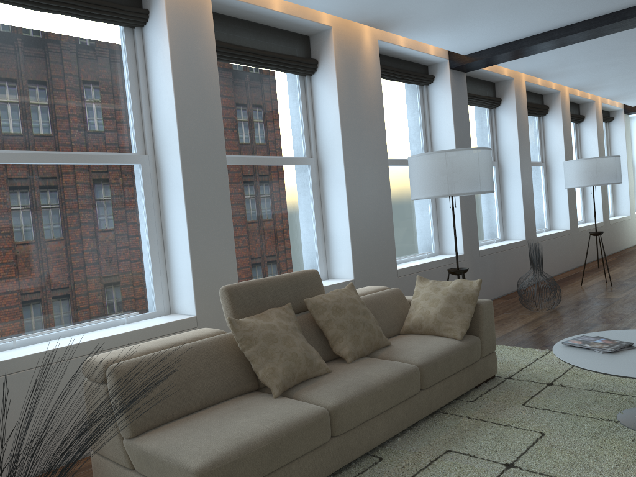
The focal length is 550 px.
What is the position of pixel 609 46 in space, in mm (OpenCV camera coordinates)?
(3497, -2298, 6606)

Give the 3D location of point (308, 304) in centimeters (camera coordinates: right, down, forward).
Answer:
(-6, 41, 343)

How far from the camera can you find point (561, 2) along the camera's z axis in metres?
4.91

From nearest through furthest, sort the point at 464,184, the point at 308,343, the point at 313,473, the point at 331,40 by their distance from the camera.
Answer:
the point at 313,473 < the point at 308,343 < the point at 464,184 < the point at 331,40

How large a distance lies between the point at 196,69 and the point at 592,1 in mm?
3622

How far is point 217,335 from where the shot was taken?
311 cm

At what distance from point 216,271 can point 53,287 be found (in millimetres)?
1072

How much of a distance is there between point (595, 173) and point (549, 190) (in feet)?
7.79

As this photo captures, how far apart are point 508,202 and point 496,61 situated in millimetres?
2378

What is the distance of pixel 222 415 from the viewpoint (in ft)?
8.59

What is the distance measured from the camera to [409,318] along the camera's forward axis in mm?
3982

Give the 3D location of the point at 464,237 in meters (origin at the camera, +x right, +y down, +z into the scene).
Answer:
(1.78, -0.01, 6.67)

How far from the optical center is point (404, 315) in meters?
4.09

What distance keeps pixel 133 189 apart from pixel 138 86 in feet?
2.48

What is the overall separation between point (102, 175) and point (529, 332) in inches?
159

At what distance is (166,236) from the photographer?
4.03 meters

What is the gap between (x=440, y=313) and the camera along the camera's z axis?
3811mm

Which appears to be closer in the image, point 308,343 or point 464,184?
point 308,343

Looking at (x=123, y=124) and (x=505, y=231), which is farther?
(x=505, y=231)

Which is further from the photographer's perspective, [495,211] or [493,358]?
[495,211]

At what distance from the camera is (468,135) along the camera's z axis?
269 inches

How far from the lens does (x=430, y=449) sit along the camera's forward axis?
290 centimetres

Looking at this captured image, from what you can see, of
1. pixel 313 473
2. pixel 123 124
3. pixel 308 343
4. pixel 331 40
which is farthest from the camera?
pixel 331 40
